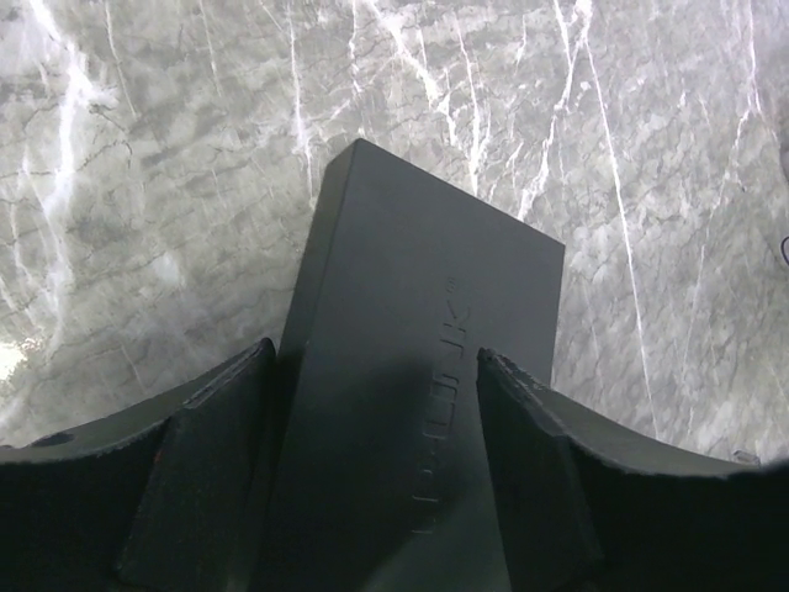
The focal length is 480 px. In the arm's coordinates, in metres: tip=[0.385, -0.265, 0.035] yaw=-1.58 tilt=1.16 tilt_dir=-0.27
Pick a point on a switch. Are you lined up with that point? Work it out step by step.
Switch: at (419, 308)
Spot straight below the gripper: (373, 356)
Gap right in the image ≈ 0.011 m
Gap up in the image ≈ 0.015 m
Image right, in the arm's axes = (cos(yaw), sin(yaw)) = (cos(-1.58), sin(-1.58)) = (-0.009, -1.000)
Image up, in the arm's axes = (-sin(yaw), cos(yaw)) = (1.000, -0.009)
Move = gap right × image right + gap up × image up = 0.011 × (-0.009, -1.000) + 0.015 × (1.000, -0.009) = (0.015, -0.011) m
New position = tip + move = (0.385, -0.265) + (0.015, -0.011) = (0.400, -0.276) m
Length of the move = √(0.015² + (-0.011)²) = 0.019 m
Lined up (within 0.02 m)? 0.019 < 0.02, so yes
